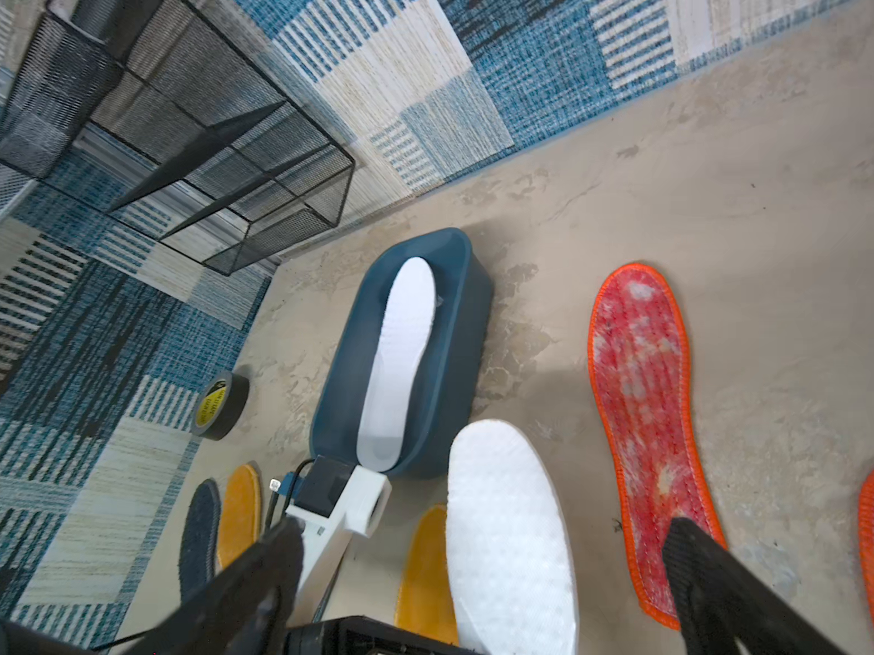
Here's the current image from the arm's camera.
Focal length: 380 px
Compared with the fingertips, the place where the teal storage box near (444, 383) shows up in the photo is higher.
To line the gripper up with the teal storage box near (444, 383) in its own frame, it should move 3.8 cm to the left and 10.0 cm down.
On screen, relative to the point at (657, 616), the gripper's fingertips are higher.
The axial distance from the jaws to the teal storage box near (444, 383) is 21.6 cm.
